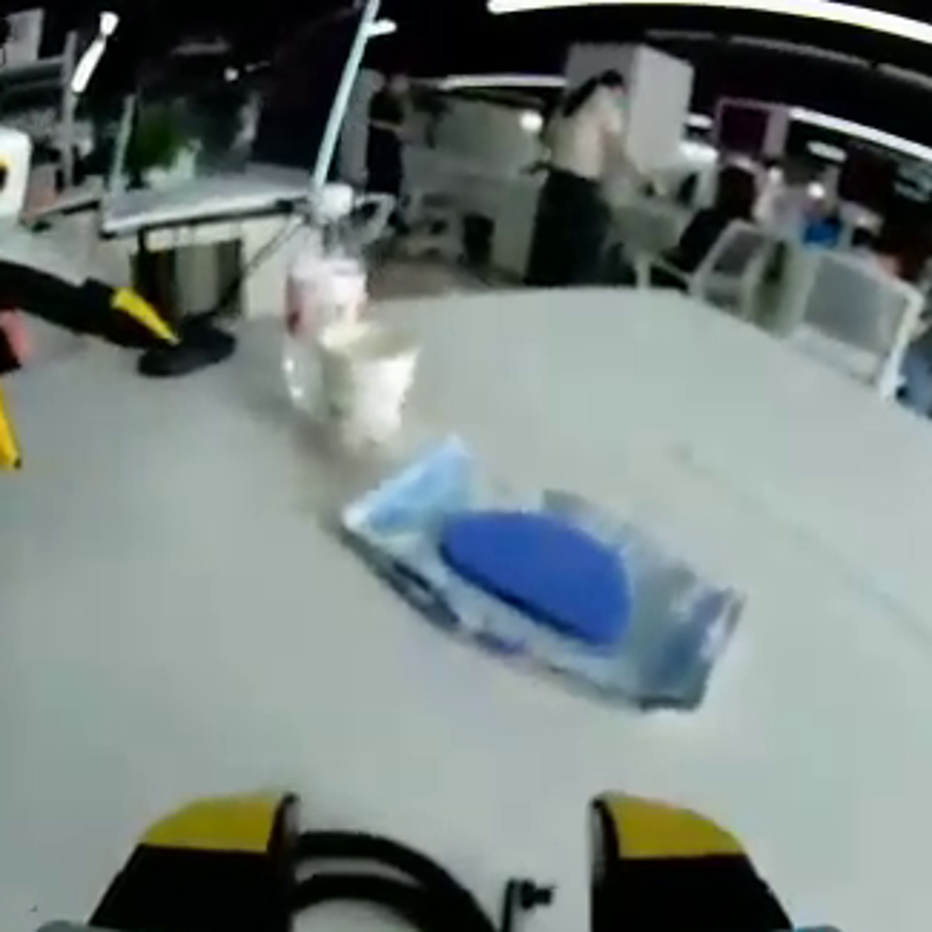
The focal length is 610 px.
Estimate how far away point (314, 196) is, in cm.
37.5
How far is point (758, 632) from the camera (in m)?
0.310
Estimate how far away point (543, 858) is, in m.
0.202
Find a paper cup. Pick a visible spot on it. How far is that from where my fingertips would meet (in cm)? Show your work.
Where the fingertips would meet: pixel (484, 780), depth ≈ 12.8 cm
Paper cup: pixel (377, 371), depth ≈ 36.4 cm
Forward = object depth - fingertip depth = 36.4 - 12.8 = 23.6 cm
Right of the fingertips ≈ -4.6 cm
Down from the fingertips ≈ -15.4 cm
Distance = √(forward² + right² + down²) = √(23.6² + (-4.6)² + (-15.4)²) = 28.6 cm
